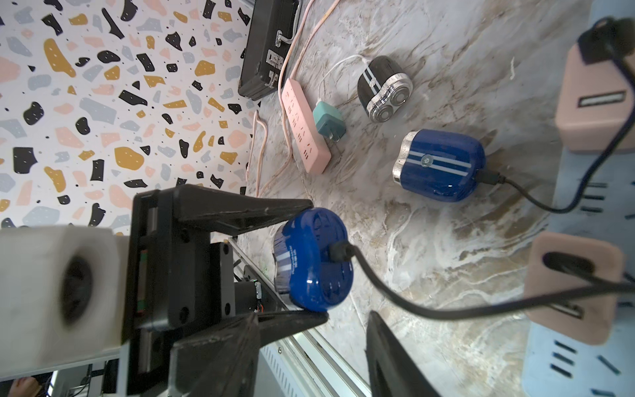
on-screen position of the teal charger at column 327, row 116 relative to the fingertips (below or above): above
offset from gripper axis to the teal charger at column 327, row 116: 19 millimeters right, 42 millimeters up
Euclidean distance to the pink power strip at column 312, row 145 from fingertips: 290 millimeters
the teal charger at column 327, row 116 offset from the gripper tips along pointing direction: 271 millimeters
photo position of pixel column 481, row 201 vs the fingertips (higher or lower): higher
